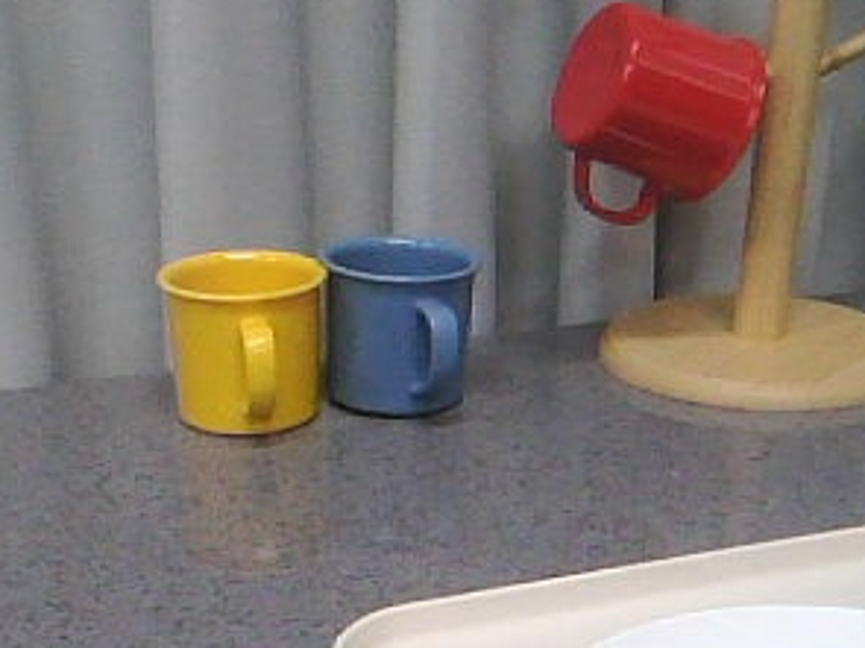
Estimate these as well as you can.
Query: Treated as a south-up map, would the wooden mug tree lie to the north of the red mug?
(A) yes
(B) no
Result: (A)
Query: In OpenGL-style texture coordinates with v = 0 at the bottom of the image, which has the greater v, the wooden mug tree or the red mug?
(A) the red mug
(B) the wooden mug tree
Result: (A)
